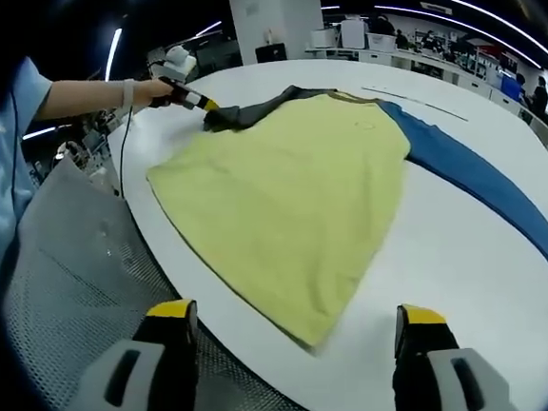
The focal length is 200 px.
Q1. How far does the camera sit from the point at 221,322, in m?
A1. 0.131

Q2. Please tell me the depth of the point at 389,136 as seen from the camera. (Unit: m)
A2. 0.242

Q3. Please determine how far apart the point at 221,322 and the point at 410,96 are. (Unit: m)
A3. 0.583

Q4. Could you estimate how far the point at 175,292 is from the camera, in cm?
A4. 16.1

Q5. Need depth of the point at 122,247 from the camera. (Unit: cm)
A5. 21.3

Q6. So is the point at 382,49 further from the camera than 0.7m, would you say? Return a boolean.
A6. True

